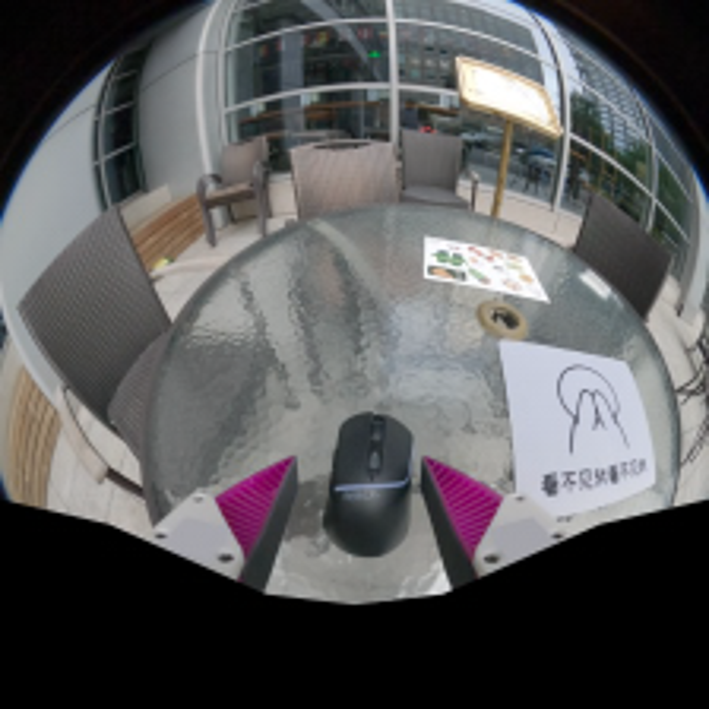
camera-to-surface at (416, 257) distance: 17.0 inches
farther item, the surface at (552, 504) vs the surface at (536, 178): the surface at (536, 178)
Euclidean distance the surface at (552, 504) to the surface at (536, 178): 127.2 inches
